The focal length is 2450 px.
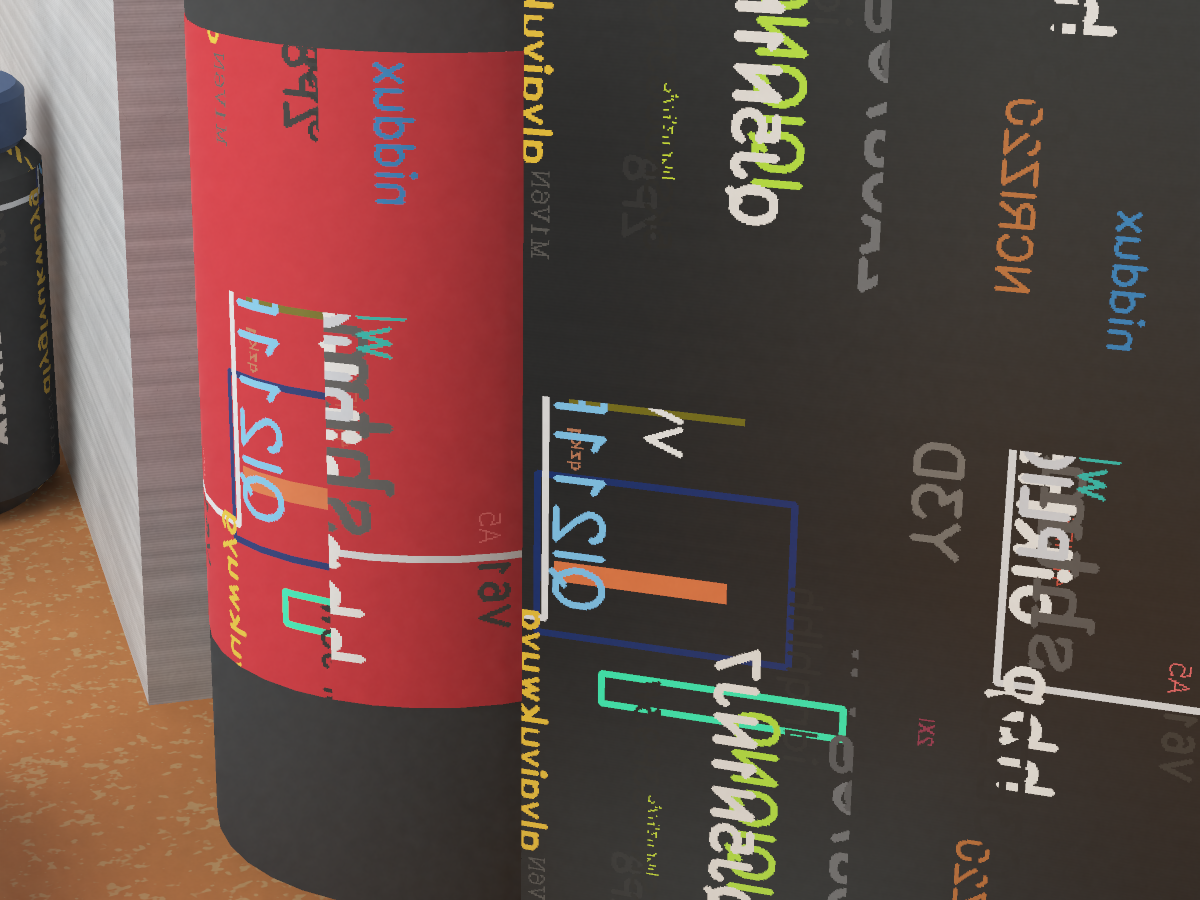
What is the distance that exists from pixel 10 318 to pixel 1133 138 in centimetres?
40.6

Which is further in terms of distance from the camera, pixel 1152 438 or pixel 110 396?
pixel 110 396

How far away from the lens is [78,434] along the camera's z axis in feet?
2.061

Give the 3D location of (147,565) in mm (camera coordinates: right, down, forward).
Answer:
(-95, 24, 513)

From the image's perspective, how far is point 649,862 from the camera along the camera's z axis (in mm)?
312

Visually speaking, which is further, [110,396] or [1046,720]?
[110,396]

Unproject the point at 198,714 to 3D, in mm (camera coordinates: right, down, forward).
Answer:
(-85, 56, 519)

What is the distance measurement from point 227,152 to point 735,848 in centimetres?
16.6

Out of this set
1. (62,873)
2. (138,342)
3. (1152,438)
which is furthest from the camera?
(138,342)

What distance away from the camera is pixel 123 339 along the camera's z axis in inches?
20.03

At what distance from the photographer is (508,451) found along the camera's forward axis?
0.416 m

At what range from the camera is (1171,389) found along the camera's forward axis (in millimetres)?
272

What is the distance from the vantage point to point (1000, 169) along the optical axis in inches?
10.64

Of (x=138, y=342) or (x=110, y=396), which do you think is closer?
(x=138, y=342)

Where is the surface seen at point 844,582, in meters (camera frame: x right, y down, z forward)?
(0.029, 0.016, 0.291)

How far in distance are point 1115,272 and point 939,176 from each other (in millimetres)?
22

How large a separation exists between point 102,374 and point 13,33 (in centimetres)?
20.2

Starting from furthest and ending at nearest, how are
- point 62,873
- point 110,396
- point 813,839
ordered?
1. point 110,396
2. point 62,873
3. point 813,839

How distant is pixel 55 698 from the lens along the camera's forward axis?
526 millimetres

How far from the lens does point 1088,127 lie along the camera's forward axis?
0.266 meters

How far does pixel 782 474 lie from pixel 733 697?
0.030 meters

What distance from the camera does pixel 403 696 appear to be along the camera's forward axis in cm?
42.8

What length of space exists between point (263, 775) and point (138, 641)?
95mm
